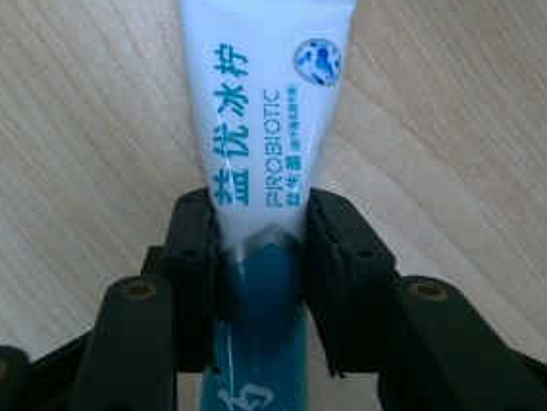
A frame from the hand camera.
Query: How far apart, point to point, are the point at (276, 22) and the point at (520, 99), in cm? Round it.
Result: Approximately 8 cm.
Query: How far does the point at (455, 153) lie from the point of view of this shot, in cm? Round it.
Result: Approximately 12 cm.
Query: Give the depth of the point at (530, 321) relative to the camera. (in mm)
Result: Approximately 129 mm.
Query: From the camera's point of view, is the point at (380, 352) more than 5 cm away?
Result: Yep.
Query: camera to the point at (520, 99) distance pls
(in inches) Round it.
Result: Approximately 5 in.
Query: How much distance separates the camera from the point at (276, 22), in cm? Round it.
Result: Approximately 9 cm.
